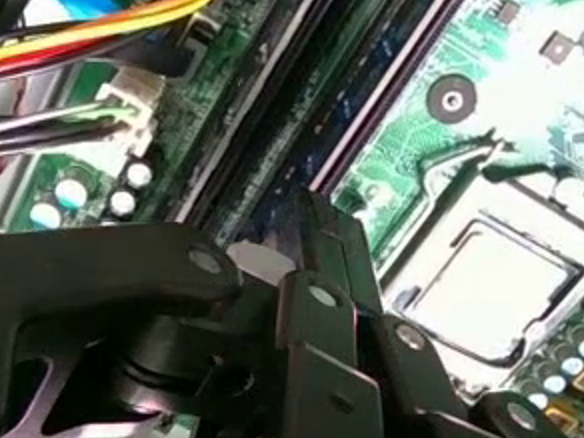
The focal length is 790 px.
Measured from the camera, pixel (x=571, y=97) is 19.6 cm away.
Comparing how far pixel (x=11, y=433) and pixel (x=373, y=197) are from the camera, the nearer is pixel (x=11, y=433).
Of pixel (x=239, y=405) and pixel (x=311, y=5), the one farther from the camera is pixel (x=311, y=5).
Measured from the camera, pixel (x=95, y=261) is 10.2 cm away.
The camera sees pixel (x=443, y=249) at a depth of 20.9 cm.
